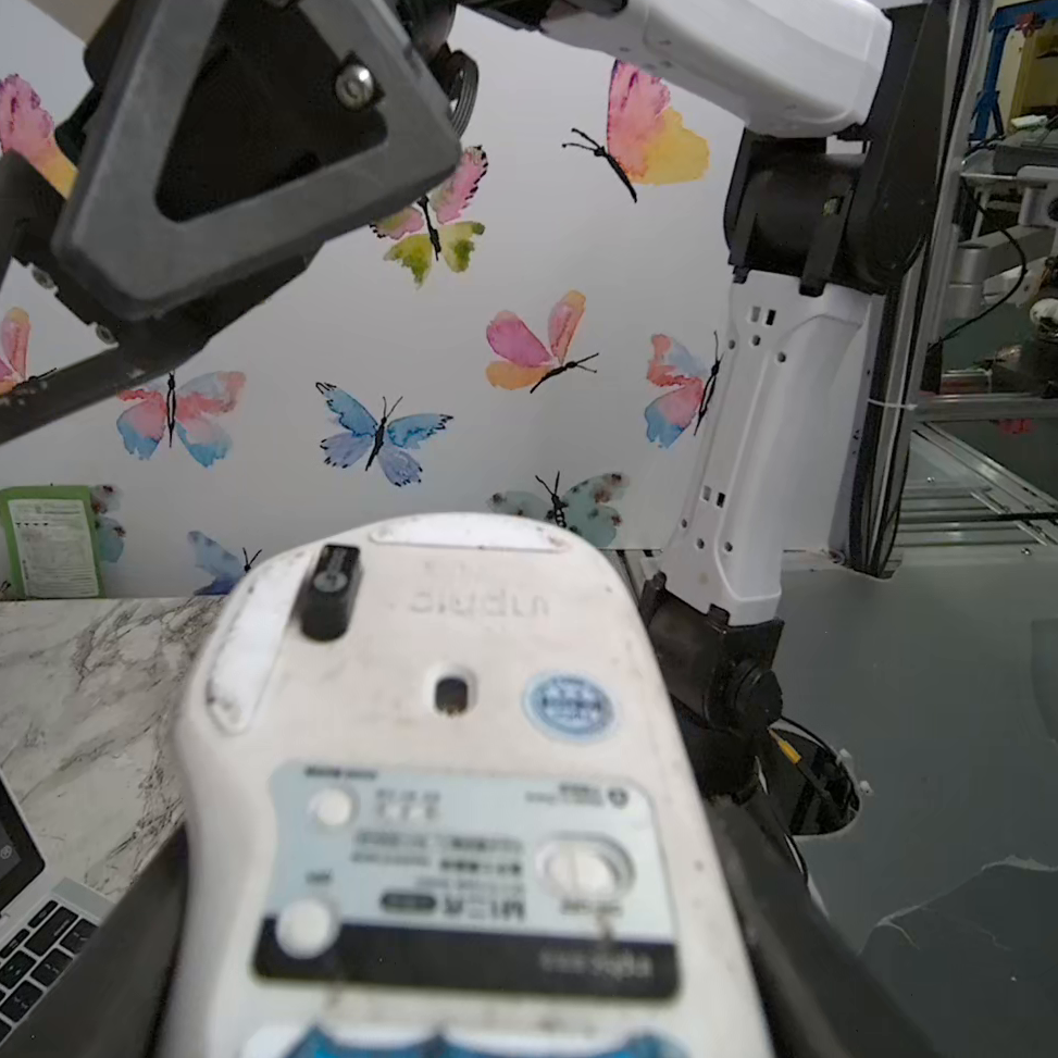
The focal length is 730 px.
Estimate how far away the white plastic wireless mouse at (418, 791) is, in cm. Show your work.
Physical size ≈ 5.2 cm
Edges: (183, 791), (697, 791)
Size in the image = 697 - 183 = 514 px
Depth = focal length · physical size / size in the image = 730 · 5.2 / 514 = 7.4 cm
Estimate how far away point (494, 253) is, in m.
0.71
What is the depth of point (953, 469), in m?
1.02
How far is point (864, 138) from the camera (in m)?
0.35
